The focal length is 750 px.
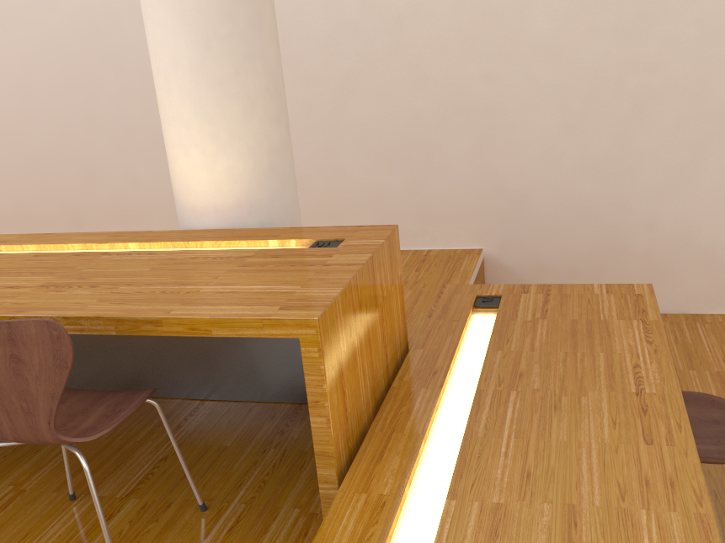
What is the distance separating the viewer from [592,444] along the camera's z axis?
66.9 inches

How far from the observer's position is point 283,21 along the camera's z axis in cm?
396

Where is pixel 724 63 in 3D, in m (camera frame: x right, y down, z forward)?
(1.71, -0.98, 3.46)

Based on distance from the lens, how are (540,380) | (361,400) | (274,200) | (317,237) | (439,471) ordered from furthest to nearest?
(274,200), (317,237), (540,380), (361,400), (439,471)

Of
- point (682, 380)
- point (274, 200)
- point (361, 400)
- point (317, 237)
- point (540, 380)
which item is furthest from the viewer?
point (682, 380)

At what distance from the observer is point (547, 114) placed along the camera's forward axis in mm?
3748

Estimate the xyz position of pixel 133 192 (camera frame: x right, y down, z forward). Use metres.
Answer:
(-1.38, -0.48, 4.54)

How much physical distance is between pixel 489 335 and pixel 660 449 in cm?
82

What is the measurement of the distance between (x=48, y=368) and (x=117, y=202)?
3.23 m

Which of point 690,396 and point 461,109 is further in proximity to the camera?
point 461,109

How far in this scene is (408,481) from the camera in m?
1.64

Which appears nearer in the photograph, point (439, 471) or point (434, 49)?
point (439, 471)

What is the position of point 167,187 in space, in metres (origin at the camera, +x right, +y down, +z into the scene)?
(-1.16, -0.50, 4.47)

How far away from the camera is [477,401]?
194 cm

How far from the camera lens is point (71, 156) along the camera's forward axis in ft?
15.0

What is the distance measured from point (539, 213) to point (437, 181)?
567 millimetres

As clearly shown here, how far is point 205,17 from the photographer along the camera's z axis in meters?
2.27

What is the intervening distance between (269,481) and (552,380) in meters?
0.84

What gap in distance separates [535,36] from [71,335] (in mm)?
2528

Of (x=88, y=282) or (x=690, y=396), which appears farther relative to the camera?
(x=690, y=396)

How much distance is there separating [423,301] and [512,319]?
930 mm

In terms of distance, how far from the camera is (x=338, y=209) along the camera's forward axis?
422 centimetres

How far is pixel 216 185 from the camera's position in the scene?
7.96 feet
